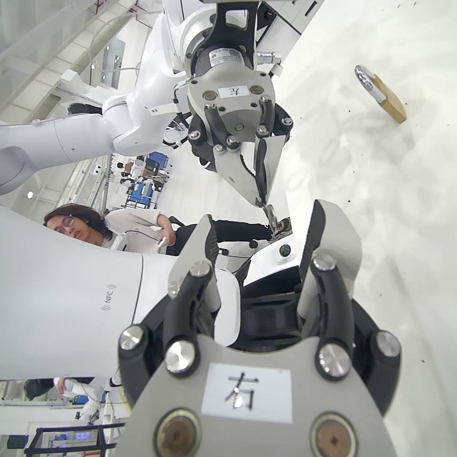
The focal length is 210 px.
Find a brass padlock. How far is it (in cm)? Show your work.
Position in the image: (386, 97)
Endpoints: (356, 65), (405, 119)
Size in pixels = sqrt((405 - 356)**2 + (119 - 65)**2) = 73 px
Actual size ~ 6.8 cm
Distance from the camera = focal length * actual size / size in pixels = 210 * 6.8 / 73 = 19.6 cm
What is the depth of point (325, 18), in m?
0.354
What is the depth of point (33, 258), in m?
0.278
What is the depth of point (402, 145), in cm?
19.1
